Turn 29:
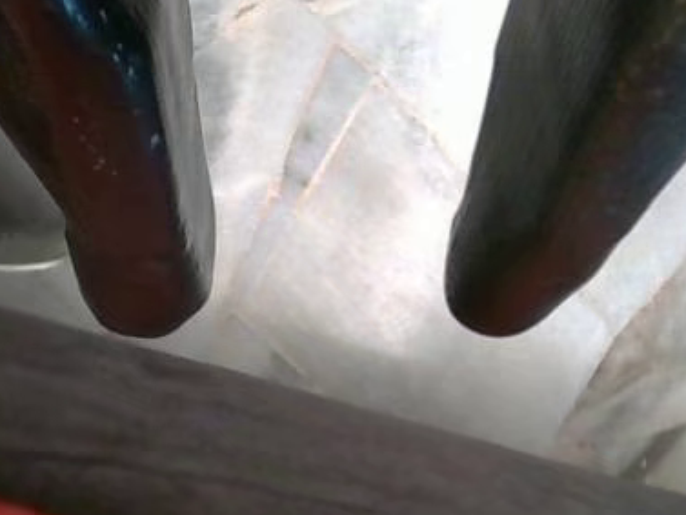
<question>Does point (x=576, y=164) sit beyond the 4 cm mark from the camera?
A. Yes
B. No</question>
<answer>A</answer>
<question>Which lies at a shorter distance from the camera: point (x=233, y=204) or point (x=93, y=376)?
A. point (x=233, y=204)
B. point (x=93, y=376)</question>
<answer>B</answer>
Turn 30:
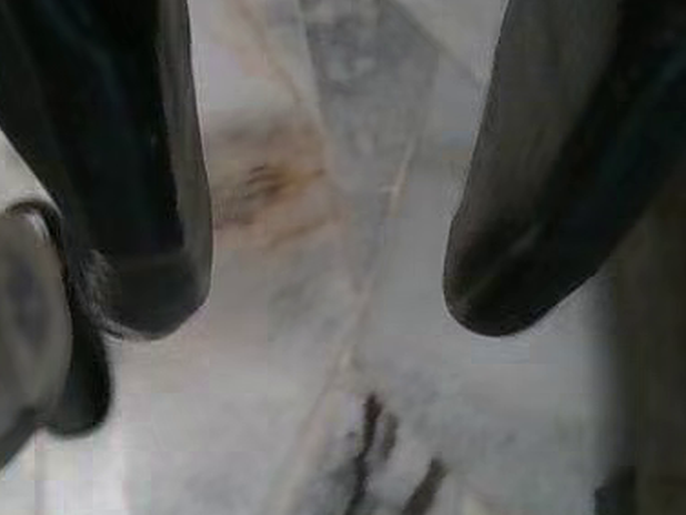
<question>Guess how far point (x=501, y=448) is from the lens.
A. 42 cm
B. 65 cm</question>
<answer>B</answer>
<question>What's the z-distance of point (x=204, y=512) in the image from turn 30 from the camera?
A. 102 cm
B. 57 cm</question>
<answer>B</answer>
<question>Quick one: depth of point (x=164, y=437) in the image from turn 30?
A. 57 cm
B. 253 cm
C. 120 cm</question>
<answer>A</answer>
